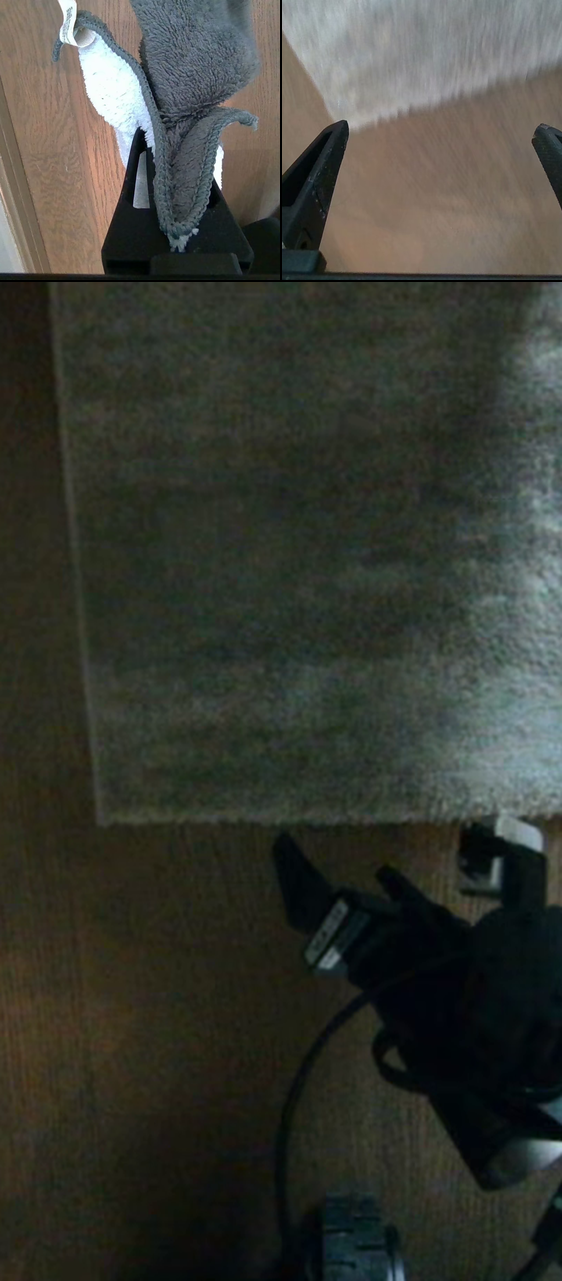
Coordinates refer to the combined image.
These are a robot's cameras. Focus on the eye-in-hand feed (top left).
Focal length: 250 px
Now find how far the surface at column 44, row 66 is from the surface at column 61, row 243. 415mm.
The surface at column 80, row 262 nearer to the lens than the surface at column 39, row 95? Reply YES or NO. NO.
So how far away from us is the surface at column 259, row 131 in this picture? 469mm.
What depth would a depth sensor at the camera report for the surface at column 257, row 96? 443mm.
Guess how far the surface at column 39, row 189 is from the lens. 545mm.
Work out how far the surface at column 44, row 66 is from the camera's viewpoint. 437mm.
i need the depth for the surface at column 61, row 243 607mm.
How far does the surface at column 257, row 96 sit from the surface at column 39, row 189? 475mm.
